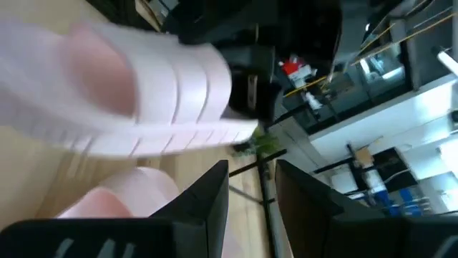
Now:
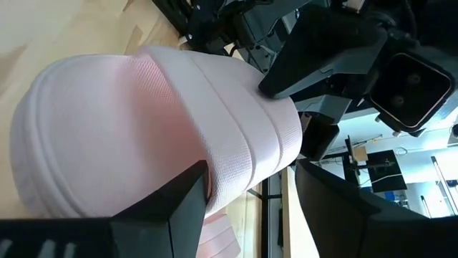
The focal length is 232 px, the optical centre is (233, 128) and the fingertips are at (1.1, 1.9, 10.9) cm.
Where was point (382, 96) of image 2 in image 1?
[305, 44]
